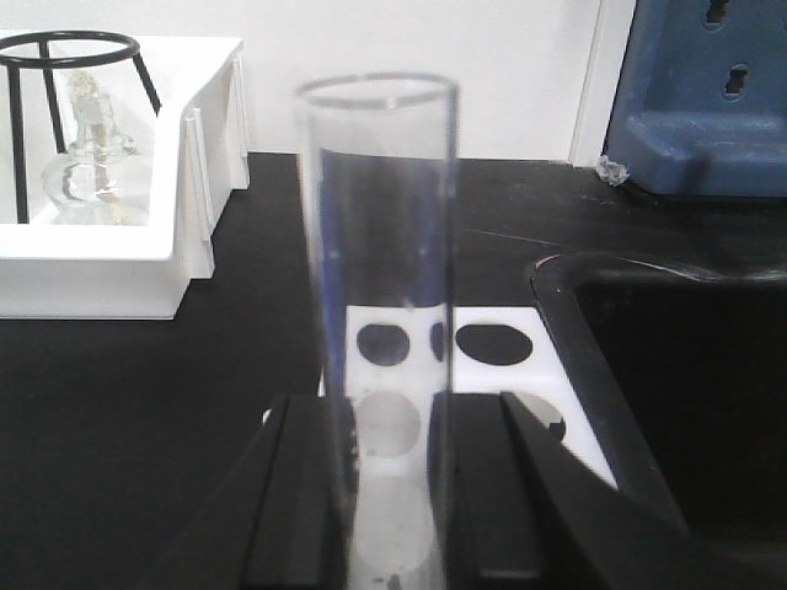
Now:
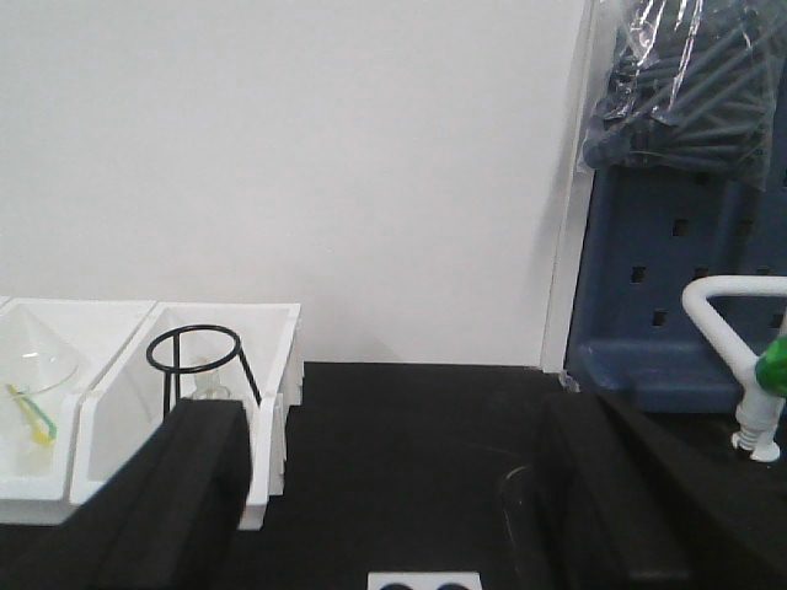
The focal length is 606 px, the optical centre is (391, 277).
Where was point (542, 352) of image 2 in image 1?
[573, 143]
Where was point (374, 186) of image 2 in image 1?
out of view
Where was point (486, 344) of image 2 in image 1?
[498, 130]
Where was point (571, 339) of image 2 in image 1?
[614, 117]
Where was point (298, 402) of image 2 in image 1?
[243, 185]
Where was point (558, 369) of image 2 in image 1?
[593, 161]
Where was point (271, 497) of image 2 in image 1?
[192, 277]
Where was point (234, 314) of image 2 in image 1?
[143, 51]
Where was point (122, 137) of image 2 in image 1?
out of view
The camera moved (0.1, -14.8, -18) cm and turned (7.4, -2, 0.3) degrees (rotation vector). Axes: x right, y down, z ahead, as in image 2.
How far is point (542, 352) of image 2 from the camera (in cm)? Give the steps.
In image 1: (573, 143)
Lens distortion: small
With the camera's turn undone = (573, 143) rotated by (-7.4, 2, -0.3) degrees = (592, 221)
Shift in y = 221 - 352 = -131 px
Pixels from centre = 221 - 277 = -56 px
Depth = (focal length * move down - pixels from centre * move ahead) / shift = (606 * (-14.8) - (-56) * (-18)) / (-131) = (-8968.8 - 1008) / (-131) = -9976.8 / (-131) = 76.2 cm
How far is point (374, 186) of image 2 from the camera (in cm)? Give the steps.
In image 1: out of view, so can't triangulate
Depth: about 67.4 cm
